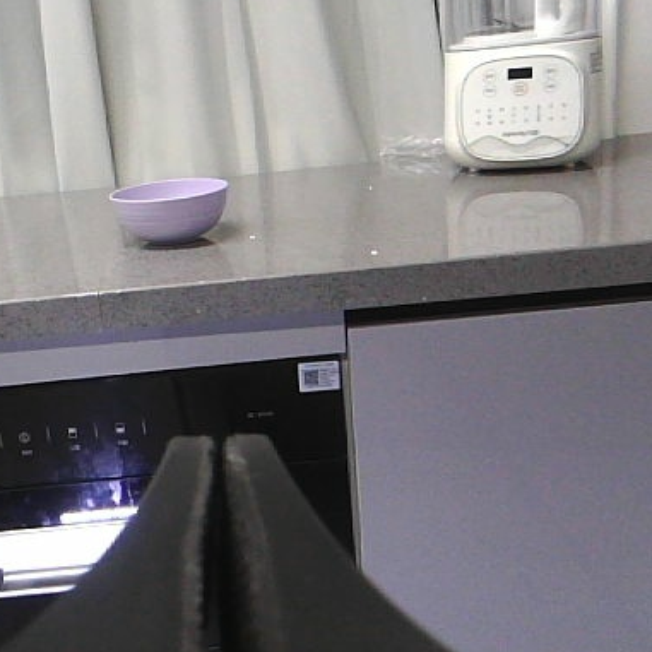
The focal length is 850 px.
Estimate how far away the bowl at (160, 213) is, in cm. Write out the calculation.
Actual size ≈ 11.9 cm
Opposite edges: (117, 219), (224, 206)
Apparent size = √((224 − 117)² + (219 − 206)²) = 108 px
Distance = focal length × actual size / apparent size = 850 × 11.9 / 108 = 93.7 cm
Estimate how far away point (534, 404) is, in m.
0.822
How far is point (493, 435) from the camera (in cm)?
83.0
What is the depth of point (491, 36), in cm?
116.9
